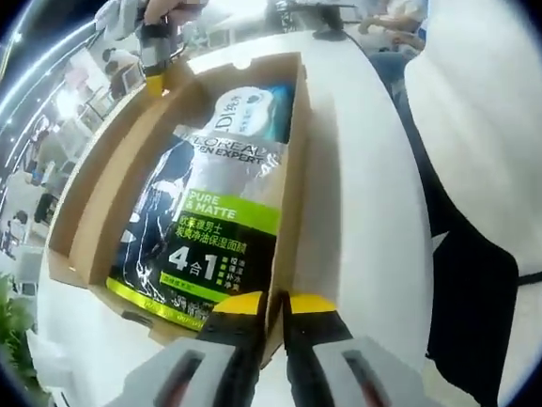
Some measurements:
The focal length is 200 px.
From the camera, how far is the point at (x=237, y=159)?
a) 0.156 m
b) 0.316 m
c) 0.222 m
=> a) 0.156 m
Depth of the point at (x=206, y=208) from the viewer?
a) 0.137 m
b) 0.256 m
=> a) 0.137 m
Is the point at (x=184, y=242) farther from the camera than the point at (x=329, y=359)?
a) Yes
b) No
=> a) Yes
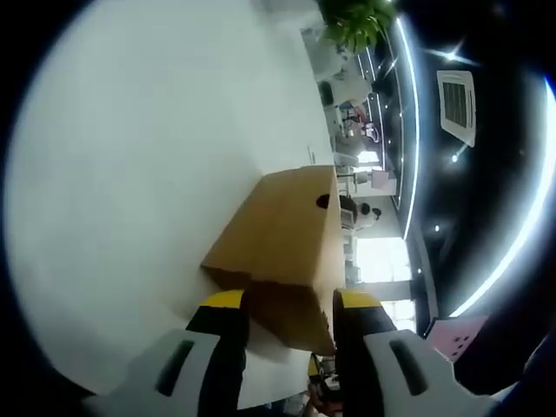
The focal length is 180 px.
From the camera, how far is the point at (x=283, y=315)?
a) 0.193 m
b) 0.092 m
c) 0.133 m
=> c) 0.133 m
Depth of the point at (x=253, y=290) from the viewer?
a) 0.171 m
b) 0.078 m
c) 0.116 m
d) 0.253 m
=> c) 0.116 m
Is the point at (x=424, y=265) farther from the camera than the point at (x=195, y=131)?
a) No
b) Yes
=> b) Yes
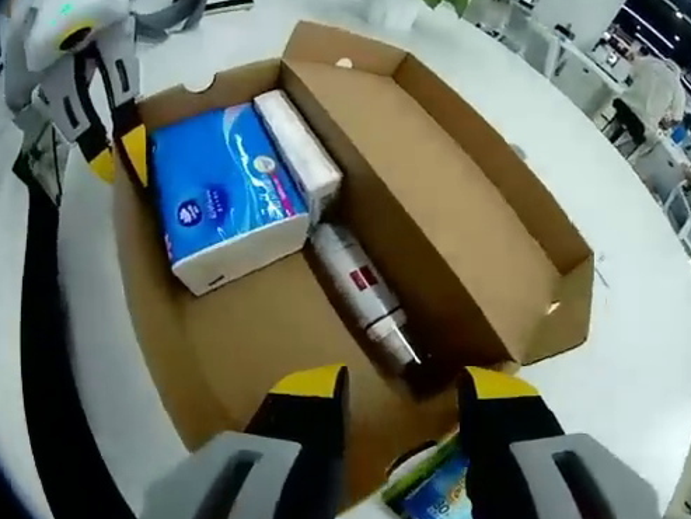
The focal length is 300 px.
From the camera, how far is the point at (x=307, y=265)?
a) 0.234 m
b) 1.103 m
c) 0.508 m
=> a) 0.234 m
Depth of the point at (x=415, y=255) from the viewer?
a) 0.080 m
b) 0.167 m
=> b) 0.167 m
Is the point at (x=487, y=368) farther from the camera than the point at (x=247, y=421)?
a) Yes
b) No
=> b) No
